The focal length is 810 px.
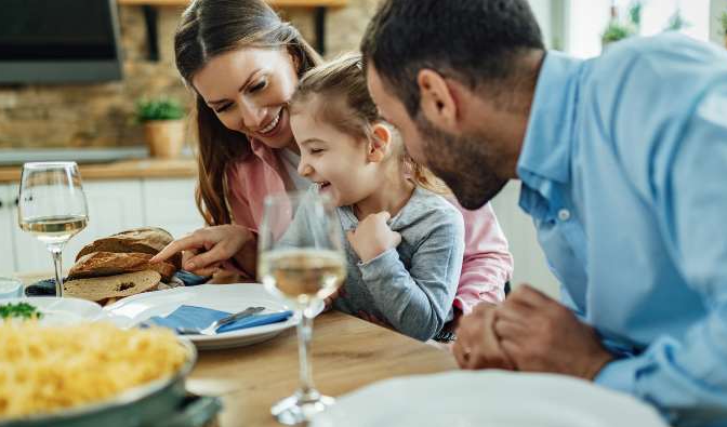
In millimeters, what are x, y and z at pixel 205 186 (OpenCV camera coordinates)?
(-442, -75, 2251)

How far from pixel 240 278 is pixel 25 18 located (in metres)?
2.80

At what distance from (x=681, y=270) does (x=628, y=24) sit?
8.51ft

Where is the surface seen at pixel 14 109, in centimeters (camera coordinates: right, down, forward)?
(-178, -53, 412)

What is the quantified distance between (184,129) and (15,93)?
0.88m

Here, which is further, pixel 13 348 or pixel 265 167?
pixel 265 167

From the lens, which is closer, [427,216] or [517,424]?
[517,424]

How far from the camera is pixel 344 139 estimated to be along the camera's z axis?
1753 millimetres

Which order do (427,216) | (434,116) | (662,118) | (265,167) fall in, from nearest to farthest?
(662,118), (434,116), (427,216), (265,167)

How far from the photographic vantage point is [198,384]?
107cm

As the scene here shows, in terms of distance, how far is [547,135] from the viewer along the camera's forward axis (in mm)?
1144

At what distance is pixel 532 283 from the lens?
3.72 metres

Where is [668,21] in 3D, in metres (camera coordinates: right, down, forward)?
(1.23, -0.78, 3.28)

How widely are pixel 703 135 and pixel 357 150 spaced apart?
94cm

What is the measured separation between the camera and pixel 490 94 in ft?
3.88

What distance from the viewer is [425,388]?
2.80 ft

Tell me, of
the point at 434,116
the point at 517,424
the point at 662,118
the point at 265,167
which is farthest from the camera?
the point at 265,167

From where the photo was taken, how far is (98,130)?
420 cm

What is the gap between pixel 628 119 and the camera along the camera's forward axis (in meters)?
1.02

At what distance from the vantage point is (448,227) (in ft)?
5.59

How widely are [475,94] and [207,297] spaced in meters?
0.64

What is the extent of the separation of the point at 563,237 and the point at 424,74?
316 mm
